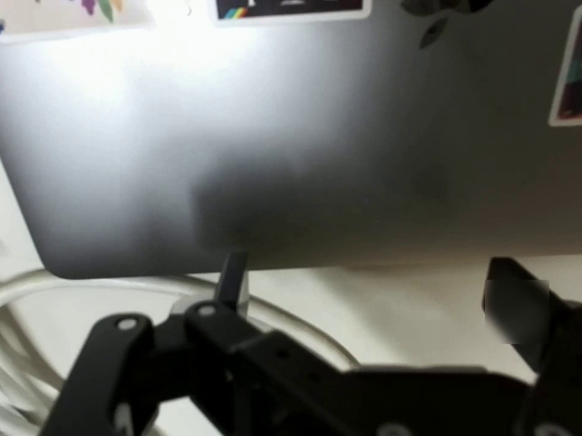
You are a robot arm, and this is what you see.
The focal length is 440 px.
[request] Where along the depth axis is pixel 229,145, counting from the camera?
1) 34.3 centimeters
2) 17.2 centimeters
[reply] 2
[request] how far is pixel 114,151 from pixel 431,300 in real life
1) 15.9 centimeters
2) 7.8 centimeters
3) 32.4 centimeters
[reply] 1
[request] What depth would a depth sensor at the camera report for pixel 431,300?
1) 43.4 centimeters
2) 21.7 centimeters
[reply] 2
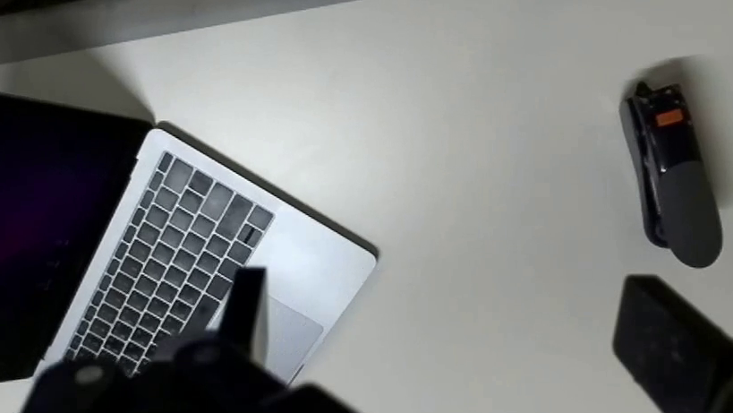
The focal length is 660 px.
[request] Where along the depth axis is pixel 541,126, counting from the camera?
1) 26.7 centimeters
2) 51.5 centimeters
[reply] 2
[request] how far is pixel 541,126 from the open laptop at pixel 311,254 in real life
1) 39.4 centimeters
2) 21.1 centimeters
3) 73.5 centimeters
[reply] 2
[request] What depth would a depth sensor at the camera report for the open laptop at pixel 311,254?
1) 25.5 centimeters
2) 55.6 centimeters
3) 121.3 centimeters
[reply] 2
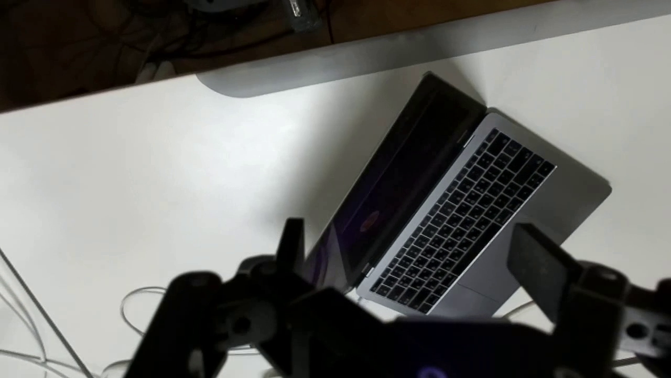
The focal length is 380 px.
[request] Where along the depth axis is the silver laptop at pixel 456,216, counting from the camera?
1) 84.7 centimeters
2) 139.7 centimeters
3) 51.3 centimeters
[reply] 3
[request] how far is pixel 229,201 from the silver laptop at pixel 456,216 in real life
1) 30.0 centimeters
2) 18.5 centimeters
3) 48.5 centimeters
[reply] 1
[request] What depth would a depth sensor at the camera report for pixel 63,77?
1) 172.3 centimeters
2) 119.6 centimeters
[reply] 2
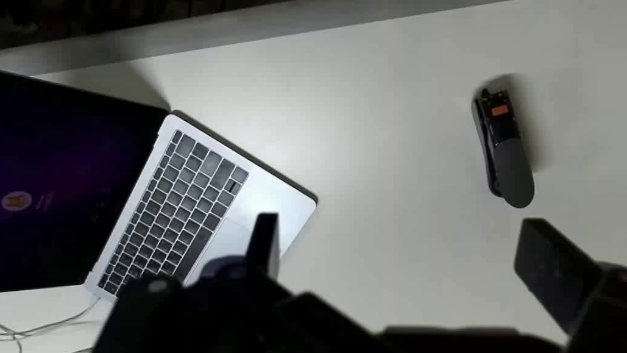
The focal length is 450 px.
[request] Where along the depth axis is pixel 186,60, counting from the camera?
1) 96.7 centimeters
2) 53.3 centimeters
[reply] 2
[request] how far is pixel 100,191 from the silver laptop at pixel 180,196 in real life
1) 5.0 centimeters
2) 9.8 centimeters
[reply] 2
[request] What depth would a depth sensor at the camera report for the silver laptop at pixel 180,196?
1) 31.3 centimeters
2) 58.5 centimeters
3) 16.7 centimeters
[reply] 2
